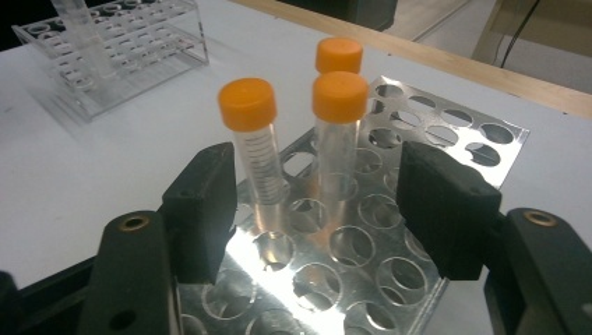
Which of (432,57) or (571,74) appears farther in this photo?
(571,74)

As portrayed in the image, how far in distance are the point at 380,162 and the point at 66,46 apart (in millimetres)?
285

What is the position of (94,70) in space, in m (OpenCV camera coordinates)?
(-0.193, -0.093, 0.288)

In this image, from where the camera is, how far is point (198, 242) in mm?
75

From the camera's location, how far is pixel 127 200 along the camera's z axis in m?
0.237

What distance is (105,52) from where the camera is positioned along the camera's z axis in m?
0.286

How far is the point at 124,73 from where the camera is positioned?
12.31 inches

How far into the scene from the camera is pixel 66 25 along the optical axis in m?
0.265

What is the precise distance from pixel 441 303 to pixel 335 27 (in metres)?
0.456

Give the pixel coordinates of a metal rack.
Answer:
[448,126]

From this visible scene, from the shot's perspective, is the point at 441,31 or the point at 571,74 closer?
the point at 571,74

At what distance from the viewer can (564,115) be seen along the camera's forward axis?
12.16 inches

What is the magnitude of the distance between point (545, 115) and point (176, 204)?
0.375 m

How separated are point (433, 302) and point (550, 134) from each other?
0.889 feet

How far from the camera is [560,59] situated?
5.732ft

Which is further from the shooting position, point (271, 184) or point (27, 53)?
point (27, 53)

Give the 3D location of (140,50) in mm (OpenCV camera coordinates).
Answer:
(-170, -128, 331)

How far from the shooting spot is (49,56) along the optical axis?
25.1cm

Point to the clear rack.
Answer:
(119, 42)
